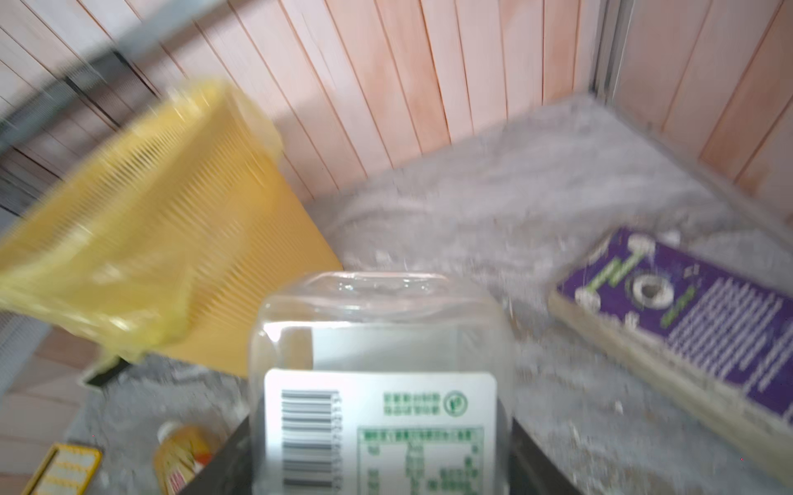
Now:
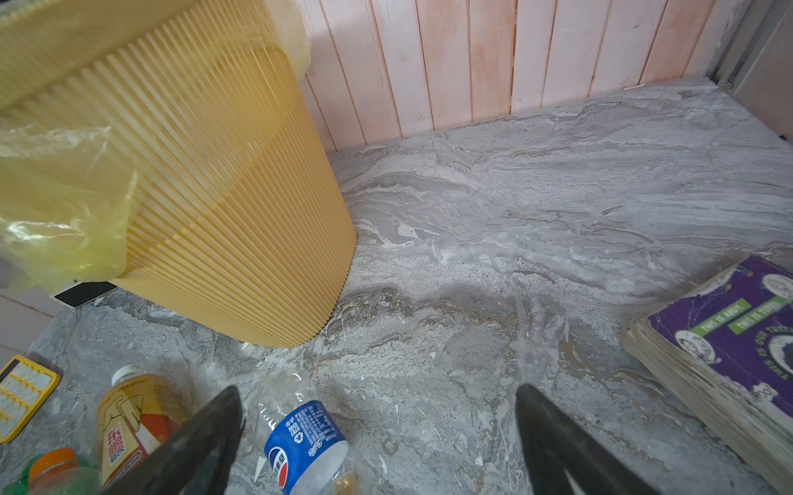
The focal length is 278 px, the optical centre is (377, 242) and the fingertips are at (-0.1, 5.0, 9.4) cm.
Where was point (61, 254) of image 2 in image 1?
[144, 332]
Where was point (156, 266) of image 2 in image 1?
[199, 327]
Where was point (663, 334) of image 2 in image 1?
[567, 295]
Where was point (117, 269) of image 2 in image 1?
[179, 335]
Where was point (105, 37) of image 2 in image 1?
[167, 192]
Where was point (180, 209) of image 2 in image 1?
[213, 282]
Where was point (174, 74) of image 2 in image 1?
[204, 199]
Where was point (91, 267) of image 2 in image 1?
[161, 338]
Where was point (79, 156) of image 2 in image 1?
[158, 264]
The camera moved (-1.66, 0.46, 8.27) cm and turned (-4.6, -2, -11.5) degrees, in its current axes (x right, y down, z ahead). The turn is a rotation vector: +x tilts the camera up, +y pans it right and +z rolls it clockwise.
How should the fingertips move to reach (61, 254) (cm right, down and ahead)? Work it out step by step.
Match in image 1: (144, 332)
Lens distortion: small
With the camera's turn undone = (144, 332) rotated by (4.6, 2, 11.5) degrees = (153, 261)
Parallax in x = 153 - 61 = 92 px
Pixels from centre = 153 - 377 = -224 px
Depth = (focal length * move right - pixels from centre * move ahead) / parallax = (278 * (-1.66) - (-224) * 8.27) / 92 = (-461.48 - (-1852.48)) / 92 = 1391 / 92 = 15.1 cm
Right of the camera = (x - centre x) * depth / focal length = (61 - 377) * 15.1 / 278 = -17.2 cm
Down from the camera = (y - centre y) * depth / focal length = (254 - 242) * 15.1 / 278 = 0.7 cm
From the fingertips = (right, down, depth) - fingertips = (-17.2, 0.7, 15.1) - (-0.1, 5.0, 9.4) = (-17.1, -4.3, 5.7) cm
If I closed now, would that point be between the fingertips? no
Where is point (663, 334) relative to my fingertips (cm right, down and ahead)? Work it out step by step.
Match in image 1: (567, 295)
Lens distortion: small
With the camera's turn undone = (567, 295) rotated by (4.6, 2, 11.5) degrees = (566, 311)
Parallax in x = 566 - 663 = -97 px
Pixels from centre = 566 - 377 = 189 px
Depth = (focal length * move right - pixels from centre * move ahead) / parallax = (278 * (-1.66) - 189 * 8.27) / (-97) = (-461.48 - 1563.03) / (-97) = -2024.51 / (-97) = 20.9 cm
Right of the camera ~ 21.7 cm
Down from the camera ~ 6.5 cm
From the fingertips = (right, down, depth) - fingertips = (21.7, 6.5, 20.9) - (-0.1, 5.0, 9.4) = (21.8, 1.5, 11.5) cm
If I closed now, would that point be between the fingertips? no
